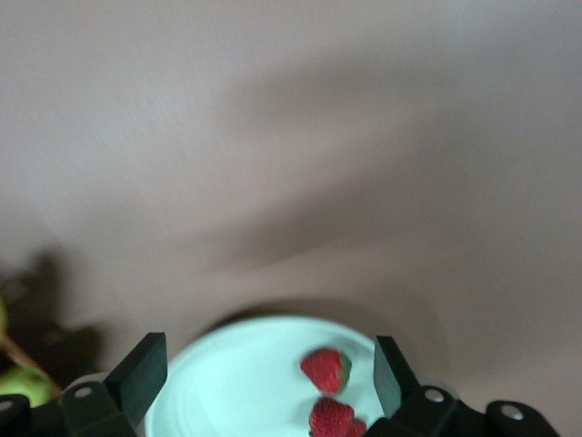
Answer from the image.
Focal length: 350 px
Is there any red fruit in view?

Yes, there is.

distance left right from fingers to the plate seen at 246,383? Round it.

1 in to the left

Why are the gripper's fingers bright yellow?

The gripper's fingers are not yellow; they are black.

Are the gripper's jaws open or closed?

They are open.

